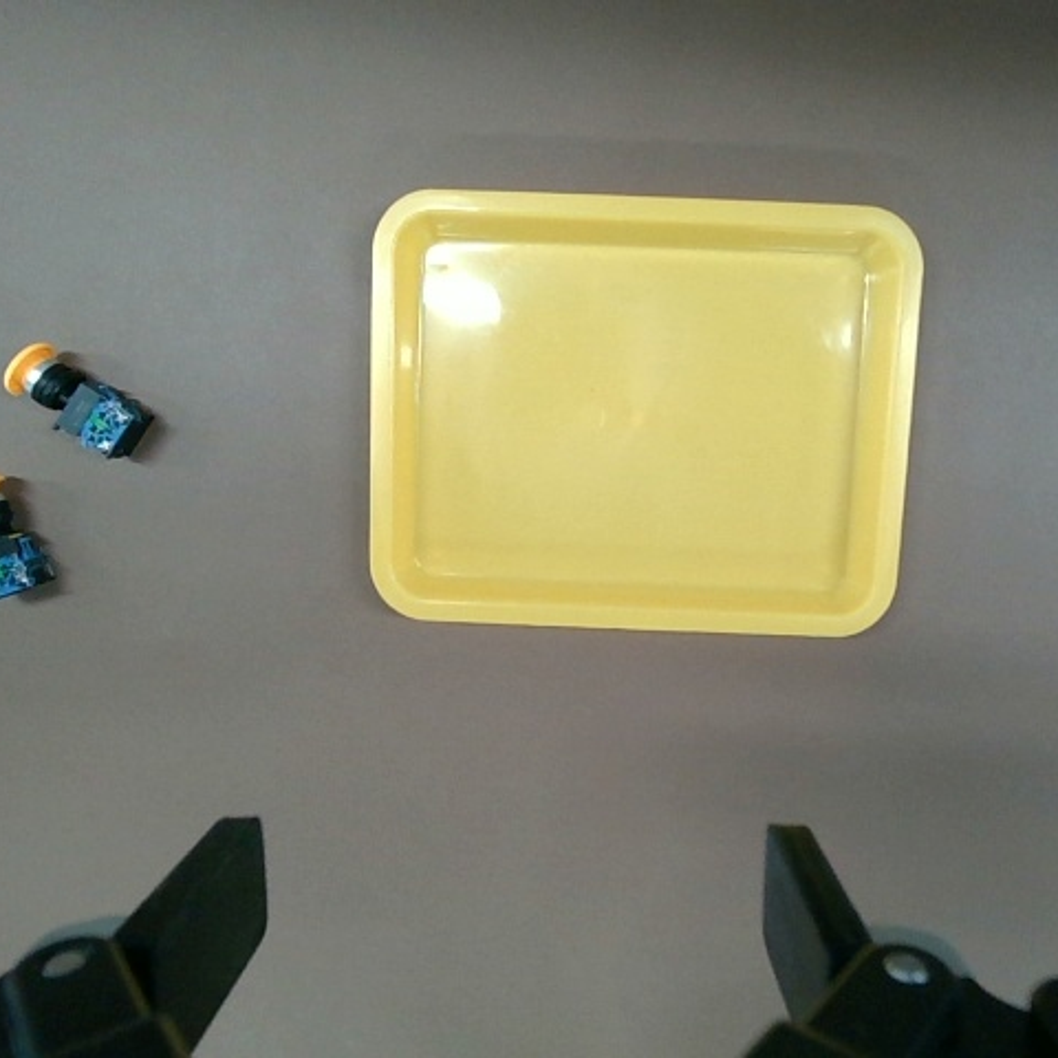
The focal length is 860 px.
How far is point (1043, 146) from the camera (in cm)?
53.2
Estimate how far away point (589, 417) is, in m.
0.557
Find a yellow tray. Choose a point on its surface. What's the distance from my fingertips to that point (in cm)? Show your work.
Where the fingertips would meet: at (522, 842), depth ≈ 16.4 cm
Yellow tray: at (642, 411), depth ≈ 55.6 cm
Ahead = object depth − fingertip depth = 55.6 − 16.4 = 39.2 cm
Right of the fingertips ≈ 5.2 cm
Down from the fingertips ≈ -13.9 cm
Total distance = √(ahead² + right² + down²) = √(39.2² + 5.2² + (-13.9)²) = 41.9 cm
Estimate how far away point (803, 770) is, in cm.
58.2
